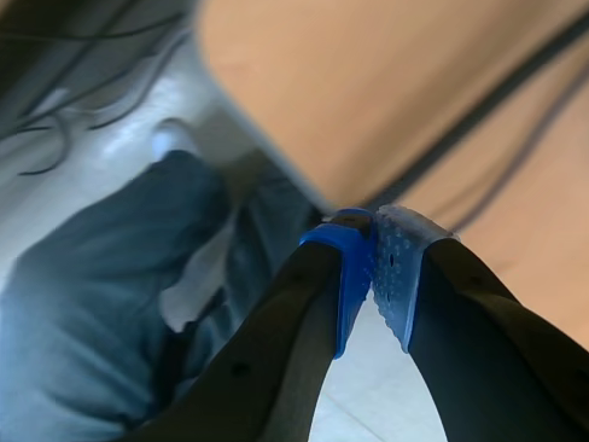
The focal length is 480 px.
What's the distance from my viewpoint to the spot at <555, 207>? -> About 341 millimeters.
Is the spot at <293, 319> nearer the camera than the spot at <550, 185> is? Return a boolean. -> True
From the camera, how far is the spot at <437, 102>? -> About 311 millimeters.
Which of the spot at <304, 253> and the spot at <441, 205> is the camera farther from? -> The spot at <441, 205>.
camera to the spot at <415, 33> distance pls -> About 292 millimeters.
